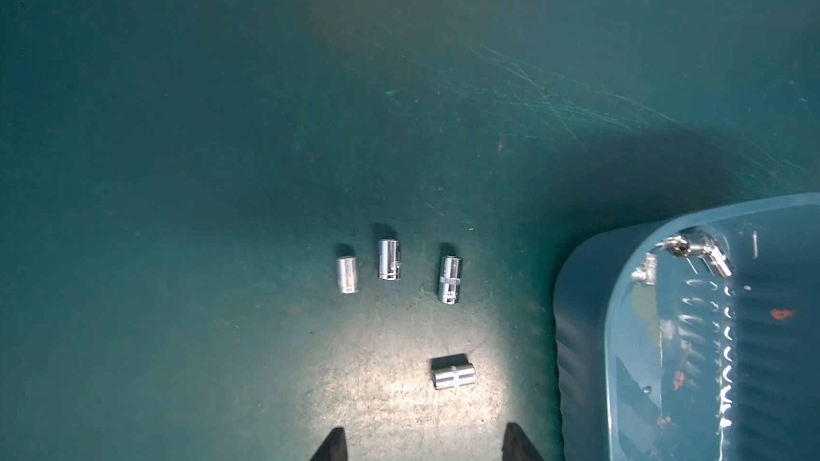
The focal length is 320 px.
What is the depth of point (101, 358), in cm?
16.5
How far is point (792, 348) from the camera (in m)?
0.20
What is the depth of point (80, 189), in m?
0.16
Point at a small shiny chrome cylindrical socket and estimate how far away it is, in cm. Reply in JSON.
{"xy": [451, 267], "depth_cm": 18.4}
